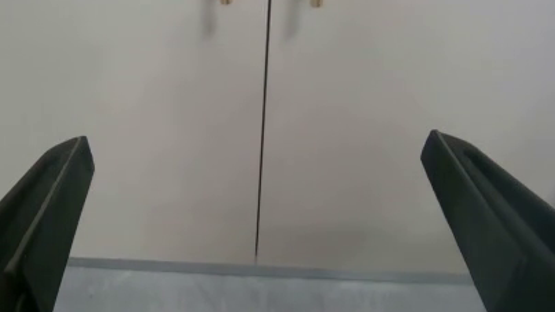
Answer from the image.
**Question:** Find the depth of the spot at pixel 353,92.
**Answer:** Approximately 50.2 centimetres

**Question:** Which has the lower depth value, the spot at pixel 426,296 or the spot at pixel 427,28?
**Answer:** The spot at pixel 427,28

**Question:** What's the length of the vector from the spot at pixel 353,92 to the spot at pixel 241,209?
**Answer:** Approximately 23.1 centimetres

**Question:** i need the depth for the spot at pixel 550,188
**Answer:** Approximately 62.0 centimetres

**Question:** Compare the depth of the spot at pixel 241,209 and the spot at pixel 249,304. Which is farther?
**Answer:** The spot at pixel 249,304

